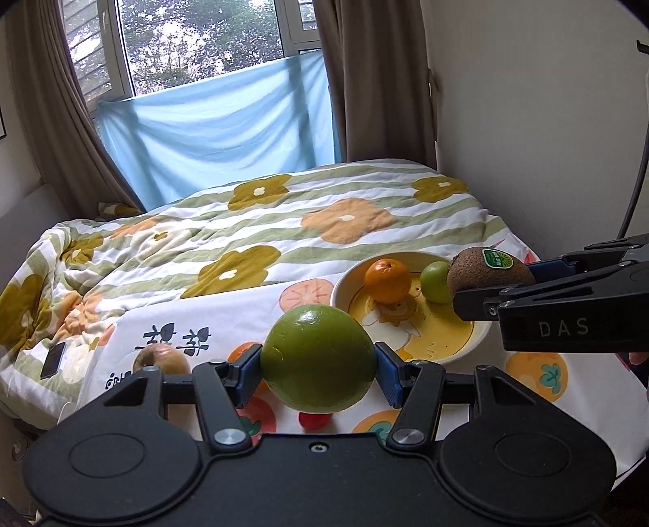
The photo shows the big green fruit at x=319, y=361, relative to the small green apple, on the left.
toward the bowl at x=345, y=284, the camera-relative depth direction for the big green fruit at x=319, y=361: farther
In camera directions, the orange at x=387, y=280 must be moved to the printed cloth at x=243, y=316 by 0.19 m to the left, 0.05 m down and 0.05 m forward.
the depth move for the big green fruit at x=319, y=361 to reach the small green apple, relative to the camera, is farther
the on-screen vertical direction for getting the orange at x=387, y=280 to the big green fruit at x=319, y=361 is down
